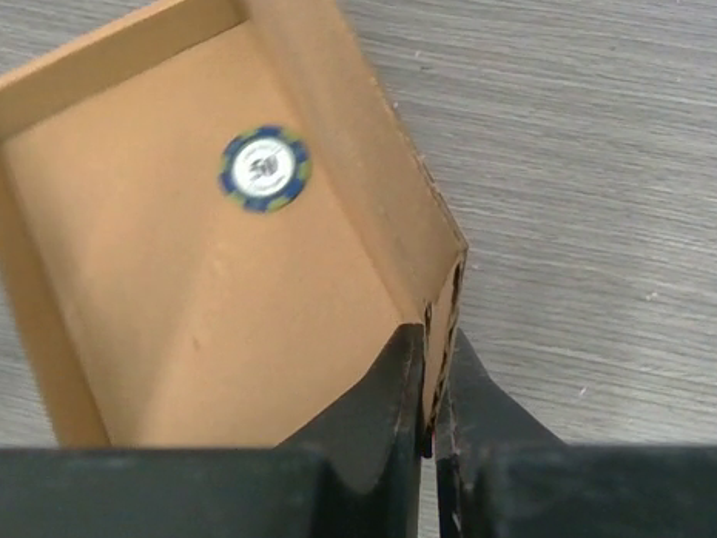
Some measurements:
Depth check: is the point at (577,256) in front of the point at (424,512) from the camera's point of view?
No.
Distance of the point at (273,427) from the lens? (Unit: cm)
27.4 cm.
Distance from the point at (235,36) to the point at (424,512)? (Unit: cm)
26.3 cm.
At what distance from the camera does the point at (353,279) appear? (Unit: cm)
28.2 cm.
Taking depth into account, what's the distance between the point at (353,279) and the point at (273,427)? (Unit: cm)
6.8 cm.
Estimate depth: the point at (531,141). (Unit: cm)
28.4 cm.
Tell me the distance from the camera to the point at (531,181). (Unit: cm)
28.0 cm.
